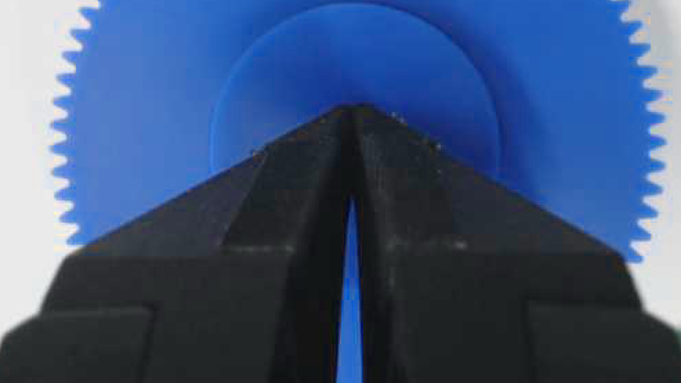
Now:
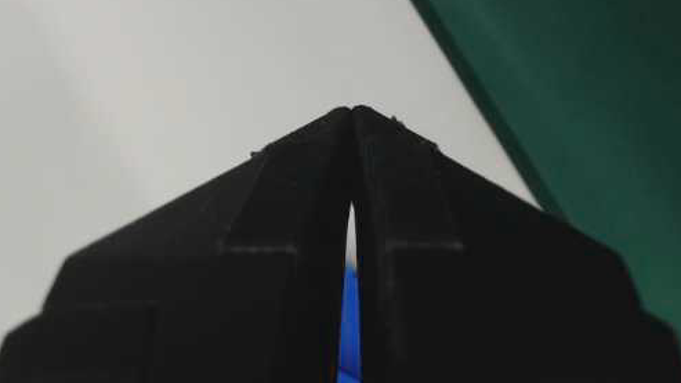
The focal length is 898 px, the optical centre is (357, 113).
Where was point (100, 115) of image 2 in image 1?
out of view
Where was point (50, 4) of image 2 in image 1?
out of view
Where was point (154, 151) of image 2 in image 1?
out of view
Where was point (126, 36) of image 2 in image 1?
out of view
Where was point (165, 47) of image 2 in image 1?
out of view
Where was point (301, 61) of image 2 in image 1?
out of view
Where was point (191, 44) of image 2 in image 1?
out of view
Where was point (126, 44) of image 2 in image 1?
out of view
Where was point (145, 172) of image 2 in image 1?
out of view
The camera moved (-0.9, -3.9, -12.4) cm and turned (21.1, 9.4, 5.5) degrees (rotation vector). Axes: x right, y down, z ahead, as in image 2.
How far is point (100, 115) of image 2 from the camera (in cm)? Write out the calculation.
Same point in image 1: out of view, so can't triangulate
Estimated depth ~ 34.2 cm
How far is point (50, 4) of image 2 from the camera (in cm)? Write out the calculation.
Same point in image 1: out of view, so can't triangulate
Estimated depth ~ 35.4 cm
